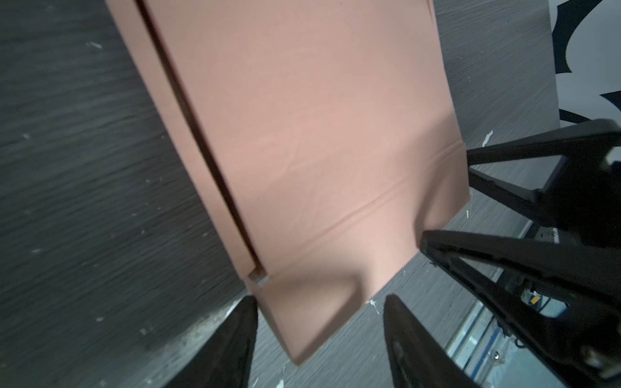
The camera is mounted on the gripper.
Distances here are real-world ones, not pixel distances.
### How far is it from the spot at pixel (287,334) over to the spot at pixel (540,323)?
0.11 meters

### How far is it from the spot at pixel (316,218) over to the spot at pixel (150,295)?
0.08 meters

### How far is it from the spot at pixel (425,23) over to the spot at pixel (70,133)?
0.17 meters

### The spot at pixel (246,143) — depth?
0.07 meters

### distance camera the spot at pixel (150,295)
0.10 meters

### How far away does the spot at pixel (70,133) sit from the point where this was shot?
0.08 meters

### Which object lies further away from the lens, the spot at pixel (316,218) or the spot at pixel (425,23)?
The spot at pixel (425,23)

